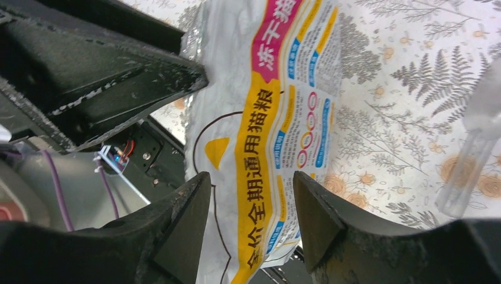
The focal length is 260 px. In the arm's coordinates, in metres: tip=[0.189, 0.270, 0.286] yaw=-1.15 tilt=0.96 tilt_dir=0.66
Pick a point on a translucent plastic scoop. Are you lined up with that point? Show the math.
Translucent plastic scoop: at (482, 113)
Where the gripper would land if lowered straight down: (277, 170)
Error right in the picture ≈ 0.231 m
Error up in the picture ≈ 0.065 m
Picture right, in the arm's axes = (cos(yaw), sin(yaw)) = (cos(-1.15), sin(-1.15)) = (0.408, -0.913)
Picture up, in the arm's axes = (-sin(yaw), cos(yaw)) = (0.913, 0.408)
Move = error right × picture right + error up × picture up = 0.231 × (0.408, -0.913) + 0.065 × (0.913, 0.408) = (0.154, -0.184) m
Goal = tip + move = (0.189, 0.270) + (0.154, -0.184) = (0.343, 0.086) m
Distance to move = √(0.154² + (-0.184)²) = 0.240 m
Lined up (within 0.02 m)? 0.240 ≥ 0.02, so no
